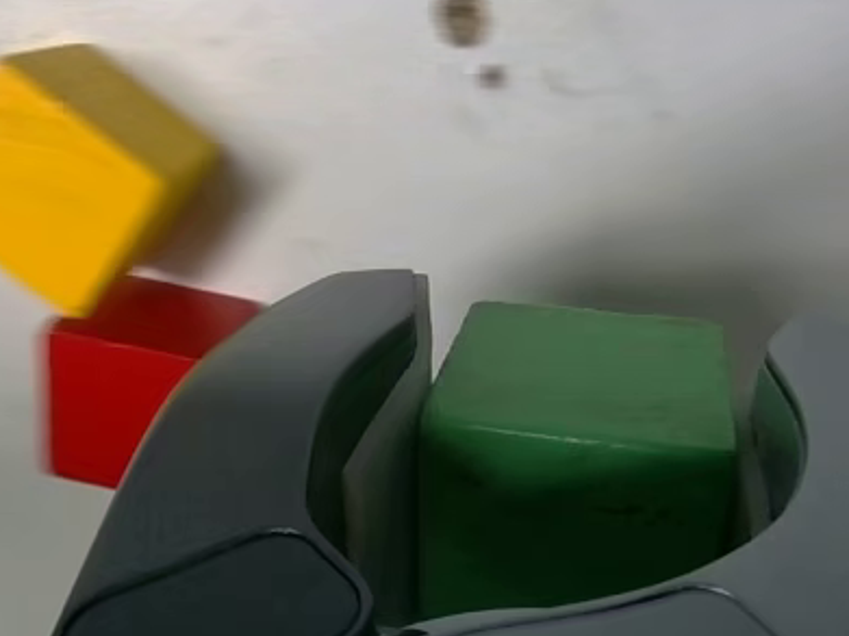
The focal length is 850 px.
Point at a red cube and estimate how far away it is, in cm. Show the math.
Location: (118, 359)
Endpoints: (46, 450), (180, 287)
Apparent span = sqrt((180 - 46)^2 + (450 - 287)^2) = 211 px
True span: about 5.1 cm
Depth = focal length * true span / apparent span = 850 * 5.1 / 211 = 20.5 cm
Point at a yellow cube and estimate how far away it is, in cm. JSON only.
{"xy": [70, 168], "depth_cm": 17.5}
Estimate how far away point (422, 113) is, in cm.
19.7
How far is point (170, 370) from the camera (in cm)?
19.0
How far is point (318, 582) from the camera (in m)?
0.072
